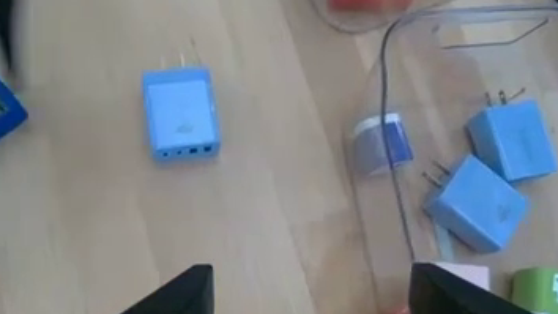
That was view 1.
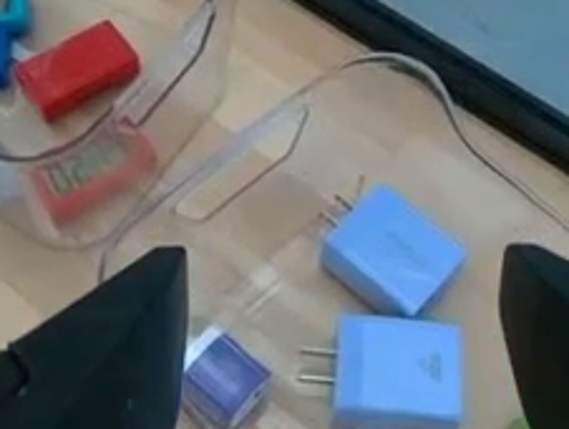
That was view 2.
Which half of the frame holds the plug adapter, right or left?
Right
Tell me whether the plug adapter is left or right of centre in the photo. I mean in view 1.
Left
